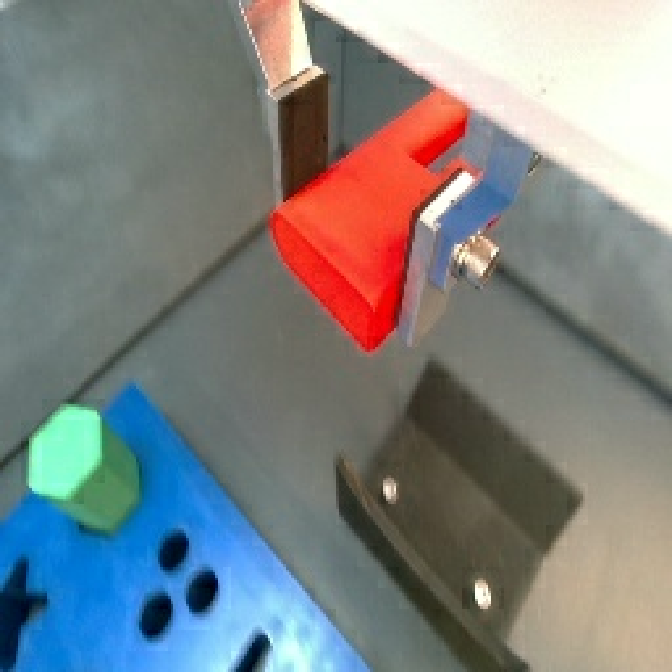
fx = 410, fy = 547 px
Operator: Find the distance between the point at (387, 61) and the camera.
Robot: The camera is 42.5 cm from the point at (387, 61).
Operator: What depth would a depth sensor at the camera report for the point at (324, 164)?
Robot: The depth is 15.8 cm.
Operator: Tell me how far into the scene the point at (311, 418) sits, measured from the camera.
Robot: 33.0 cm, roughly.
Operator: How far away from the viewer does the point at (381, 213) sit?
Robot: Its depth is about 14.8 cm.
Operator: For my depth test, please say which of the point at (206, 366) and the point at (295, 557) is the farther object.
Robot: The point at (206, 366) is deeper.
